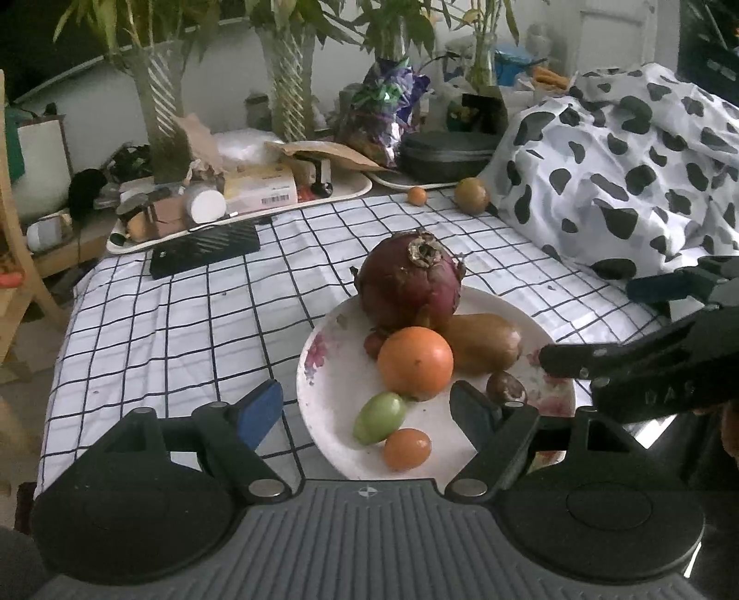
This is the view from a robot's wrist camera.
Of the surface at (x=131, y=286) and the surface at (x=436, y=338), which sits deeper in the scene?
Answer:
surface at (x=131, y=286)
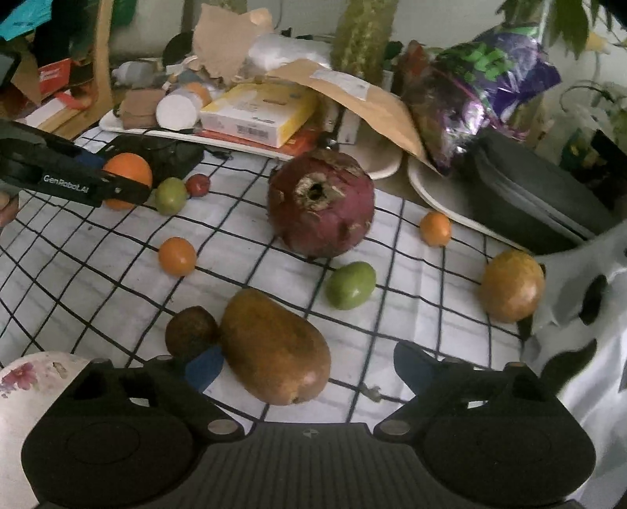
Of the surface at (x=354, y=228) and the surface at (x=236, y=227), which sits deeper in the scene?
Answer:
surface at (x=236, y=227)
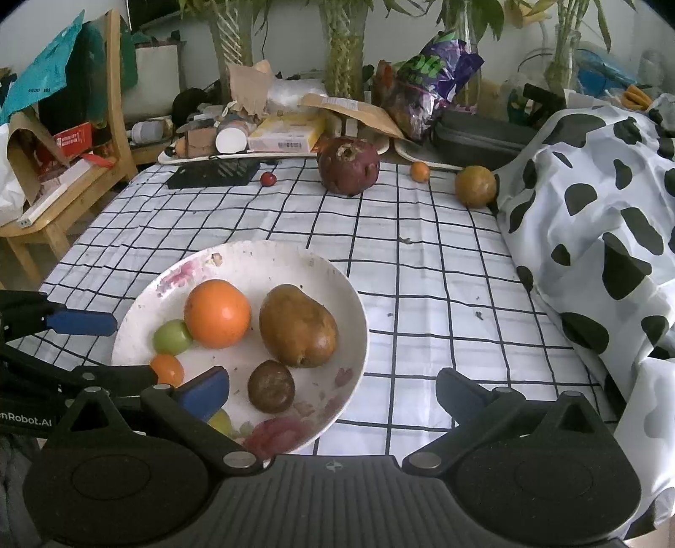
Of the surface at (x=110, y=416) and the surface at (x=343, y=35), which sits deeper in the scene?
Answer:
surface at (x=343, y=35)
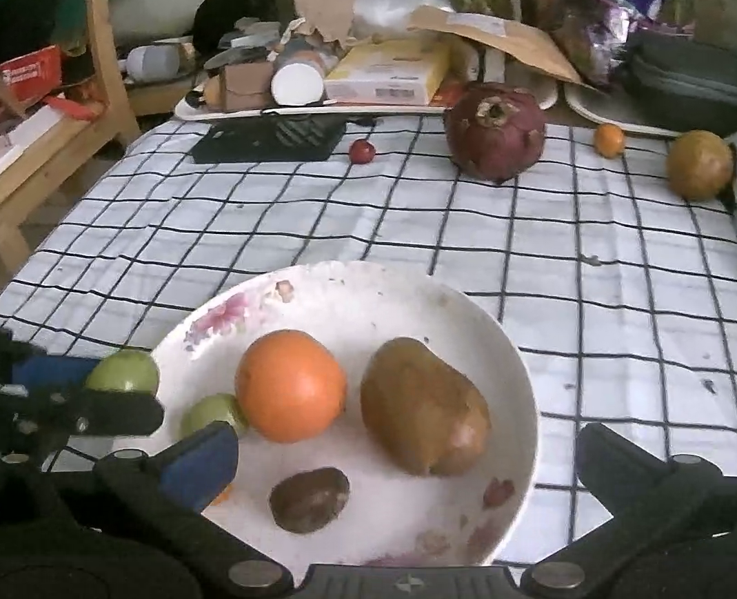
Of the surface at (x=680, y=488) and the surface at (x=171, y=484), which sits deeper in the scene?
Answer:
surface at (x=171, y=484)
